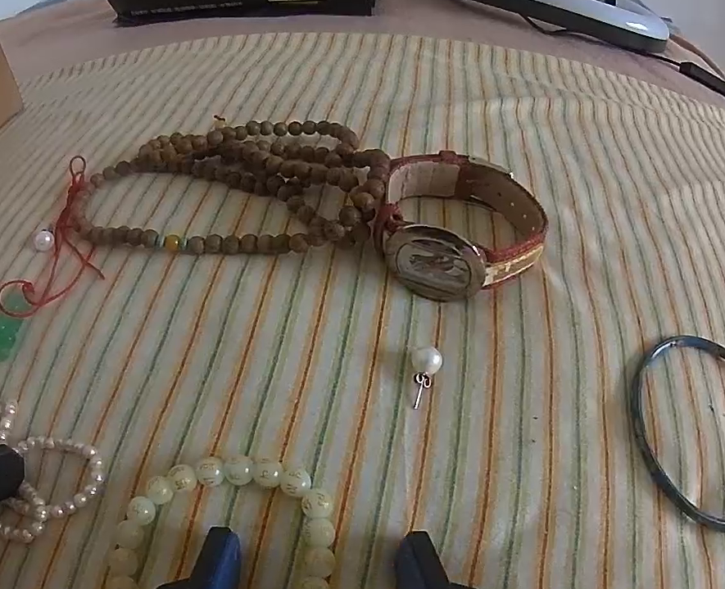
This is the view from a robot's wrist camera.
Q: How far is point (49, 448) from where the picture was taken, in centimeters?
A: The distance from the camera to point (49, 448) is 12.4 cm.
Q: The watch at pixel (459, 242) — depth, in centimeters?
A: The watch at pixel (459, 242) sits 15.2 cm from the camera.
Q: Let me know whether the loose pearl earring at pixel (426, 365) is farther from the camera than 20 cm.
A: no
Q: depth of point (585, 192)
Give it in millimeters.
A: The distance between the lens and point (585, 192) is 206 mm.
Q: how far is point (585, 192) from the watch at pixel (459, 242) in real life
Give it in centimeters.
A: Point (585, 192) lies at a distance from the watch at pixel (459, 242) of about 9.3 cm.
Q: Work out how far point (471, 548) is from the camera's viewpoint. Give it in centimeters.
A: The range from the camera to point (471, 548) is 11.3 cm.
